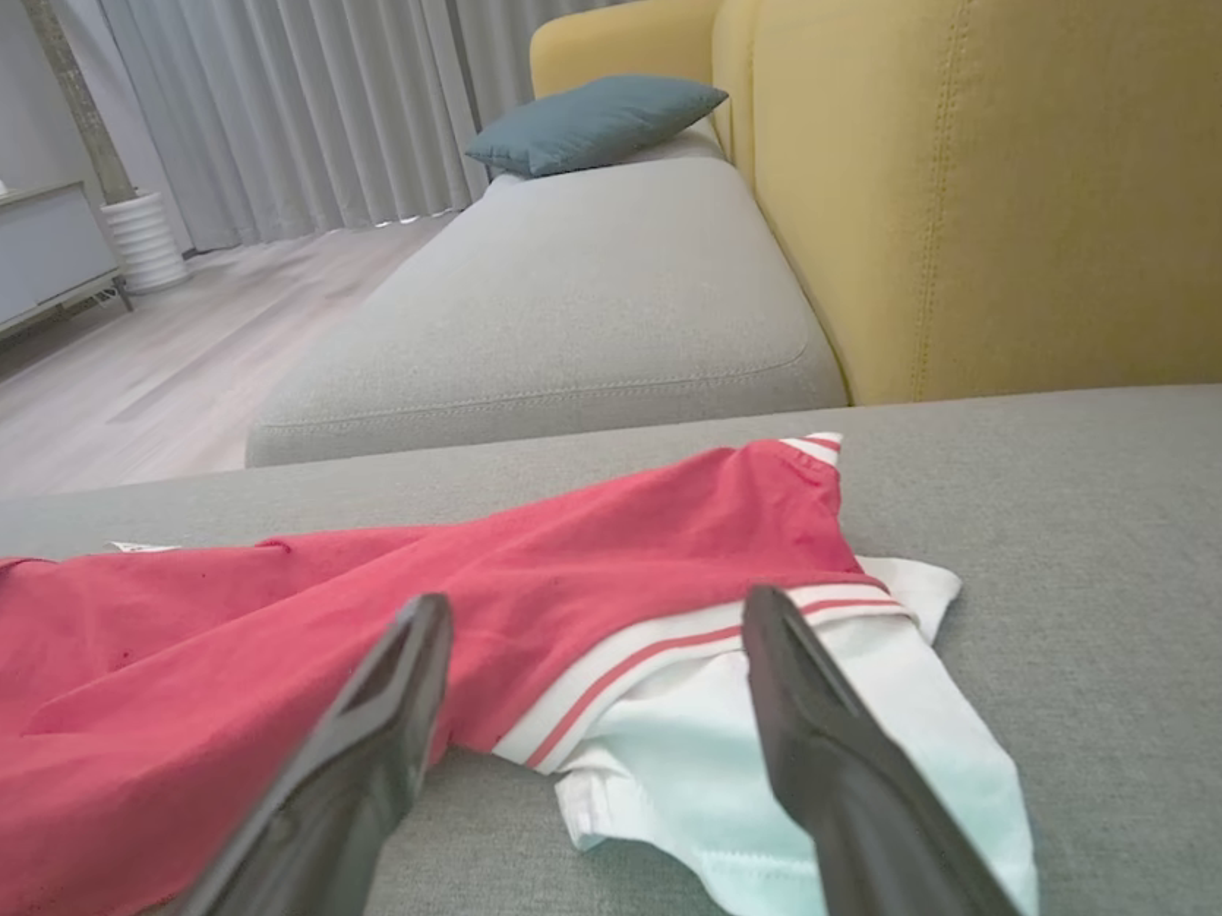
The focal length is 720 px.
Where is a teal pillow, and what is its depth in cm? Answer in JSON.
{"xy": [589, 126], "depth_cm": 151.4}
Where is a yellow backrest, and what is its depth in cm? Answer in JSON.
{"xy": [1070, 158], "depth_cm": 42.2}
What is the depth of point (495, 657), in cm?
21.8
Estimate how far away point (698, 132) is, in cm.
180.1
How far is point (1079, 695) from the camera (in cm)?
22.2
